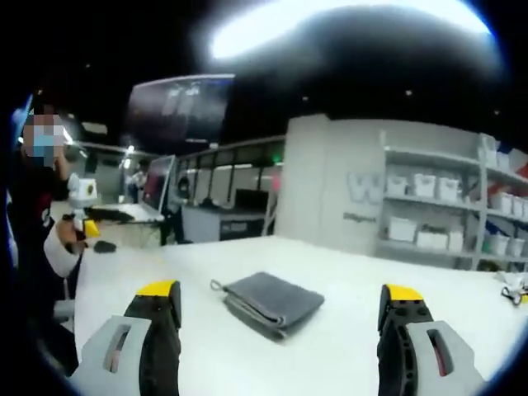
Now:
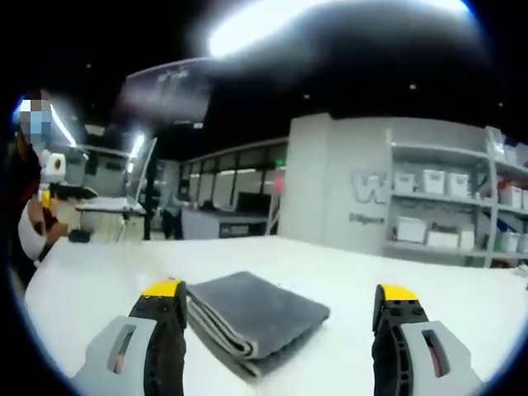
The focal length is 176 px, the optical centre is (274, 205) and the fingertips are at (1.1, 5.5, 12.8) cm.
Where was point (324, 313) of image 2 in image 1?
[320, 300]
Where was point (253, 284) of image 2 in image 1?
[271, 280]
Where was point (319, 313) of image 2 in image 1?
[316, 300]
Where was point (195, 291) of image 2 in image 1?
[235, 289]
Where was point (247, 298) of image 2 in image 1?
[270, 291]
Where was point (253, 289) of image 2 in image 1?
[272, 285]
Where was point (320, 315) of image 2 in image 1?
[317, 301]
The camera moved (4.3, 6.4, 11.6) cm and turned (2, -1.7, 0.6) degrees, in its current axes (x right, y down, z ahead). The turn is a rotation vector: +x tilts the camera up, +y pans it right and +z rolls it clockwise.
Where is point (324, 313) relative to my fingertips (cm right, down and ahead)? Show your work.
Same point in image 1: (320, 300)
Lens distortion: too large to triangulate
Depth by eye: about 21.5 cm
Right of the camera: about 7.3 cm
Down from the camera: about 15.7 cm
From the fingertips = (right, down, depth) - fingertips = (7.3, 15.7, 21.5) - (1.1, 5.5, 12.8) = (6.2, 10.2, 8.7) cm
Between the fingers? no
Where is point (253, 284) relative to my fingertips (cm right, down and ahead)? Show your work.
Same point in image 1: (271, 280)
Lens distortion: small
With the camera's turn undone = (271, 280) rotated by (-2, 1.7, -0.6) degrees = (277, 287)
Disparity in x = 277 - 253 = 24 px
Pixels from centre = 277 - 274 = 3 px
Depth = (focal length * move right - pixels from centre * move ahead) / disparity = (176 * 4.3 - 3 * 11.6) / 24 = (756.8 - 34.8) / 24 = 722 / 24 = 30.1 cm
Right of the camera: about -3.9 cm
Down from the camera: about 14.5 cm
From the fingertips = (right, down, depth) - fingertips = (-3.9, 14.5, 30.1) - (1.1, 5.5, 12.8) = (-5.0, 9.0, 17.3) cm
Between the fingers? no
